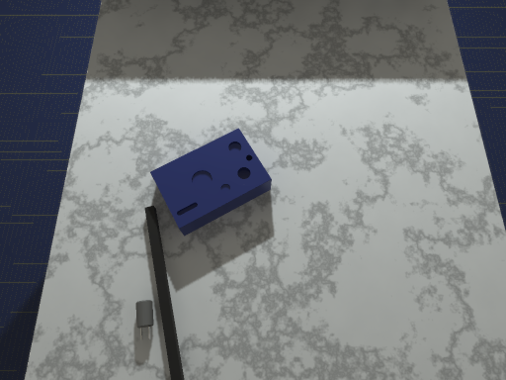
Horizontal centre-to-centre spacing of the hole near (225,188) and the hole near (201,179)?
Around 4 cm
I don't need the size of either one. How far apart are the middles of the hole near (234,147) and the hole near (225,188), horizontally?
Around 8 cm
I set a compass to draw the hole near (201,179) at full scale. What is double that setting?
Around 4 cm
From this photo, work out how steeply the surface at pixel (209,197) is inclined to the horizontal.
Around 0 degrees
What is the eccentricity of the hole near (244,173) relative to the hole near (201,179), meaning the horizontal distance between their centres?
Around 7 cm
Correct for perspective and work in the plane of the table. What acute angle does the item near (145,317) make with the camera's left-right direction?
Around 81 degrees
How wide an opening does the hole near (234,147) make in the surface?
Around 2 cm
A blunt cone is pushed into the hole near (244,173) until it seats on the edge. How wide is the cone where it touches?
Around 2 cm
